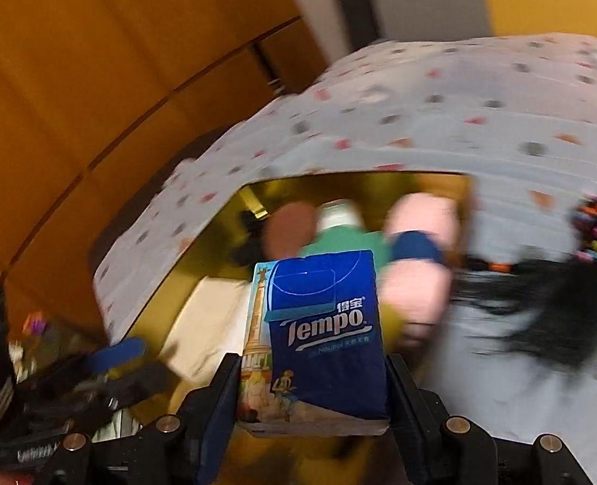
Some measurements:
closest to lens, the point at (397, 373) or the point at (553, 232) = point at (397, 373)
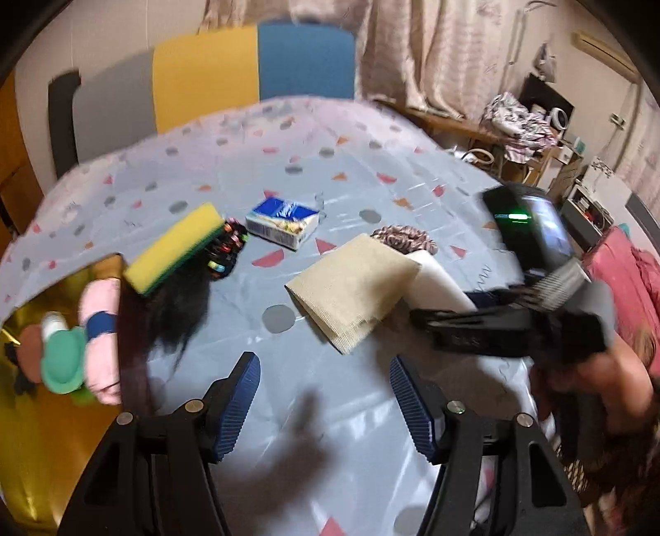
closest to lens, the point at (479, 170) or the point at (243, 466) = point at (243, 466)
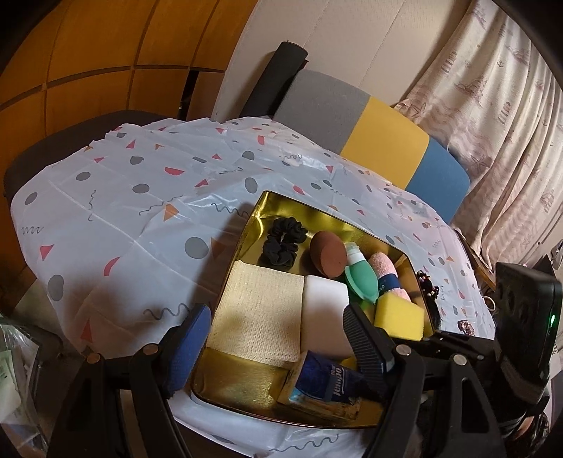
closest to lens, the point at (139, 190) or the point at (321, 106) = point at (139, 190)
